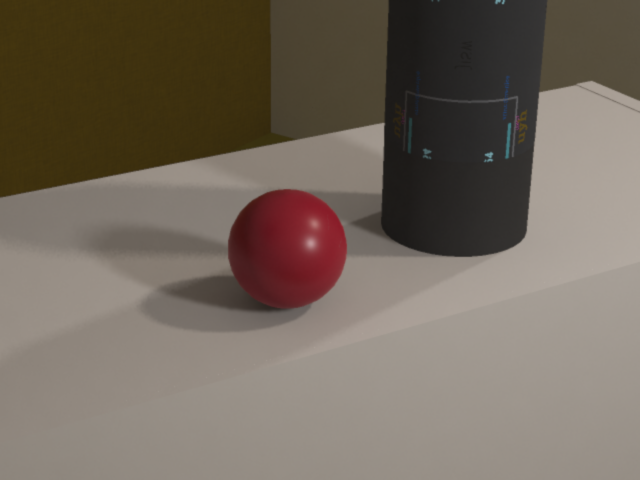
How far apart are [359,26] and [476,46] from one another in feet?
11.736

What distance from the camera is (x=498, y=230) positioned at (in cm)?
51.4

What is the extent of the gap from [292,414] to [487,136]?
13.0 centimetres

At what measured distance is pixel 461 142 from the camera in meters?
0.494

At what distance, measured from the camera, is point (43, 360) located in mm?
439

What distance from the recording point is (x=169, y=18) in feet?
12.458

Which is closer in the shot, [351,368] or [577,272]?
[351,368]

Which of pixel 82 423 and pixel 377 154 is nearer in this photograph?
pixel 82 423

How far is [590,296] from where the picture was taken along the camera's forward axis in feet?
1.659

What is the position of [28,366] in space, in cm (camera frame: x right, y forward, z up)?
(-9.7, 43.5, -4.2)

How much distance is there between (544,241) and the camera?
52.8 cm

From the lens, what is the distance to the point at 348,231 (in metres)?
0.535

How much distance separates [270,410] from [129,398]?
2.04 inches

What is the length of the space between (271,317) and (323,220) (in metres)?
0.041

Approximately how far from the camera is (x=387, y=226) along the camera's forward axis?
1.739ft

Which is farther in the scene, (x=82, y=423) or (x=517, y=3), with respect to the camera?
(x=517, y=3)

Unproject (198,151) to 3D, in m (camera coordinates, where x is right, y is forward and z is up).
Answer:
(-0.378, 4.071, 0.275)
